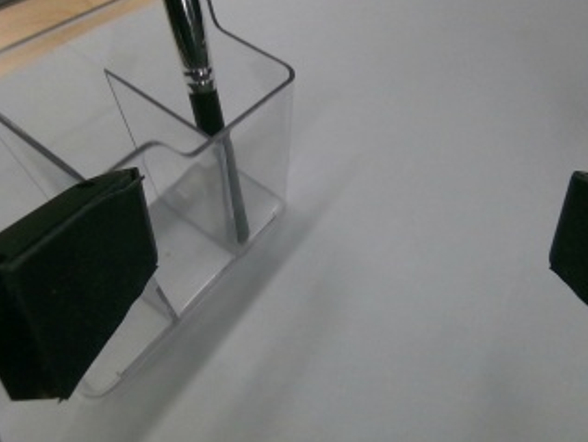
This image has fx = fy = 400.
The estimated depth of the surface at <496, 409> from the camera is 169 mm.
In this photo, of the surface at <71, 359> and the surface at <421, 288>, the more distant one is the surface at <421, 288>.
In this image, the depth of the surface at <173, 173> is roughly 124 mm.
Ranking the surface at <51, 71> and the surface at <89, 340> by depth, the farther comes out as the surface at <51, 71>.
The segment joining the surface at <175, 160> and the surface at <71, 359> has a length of 67 mm.
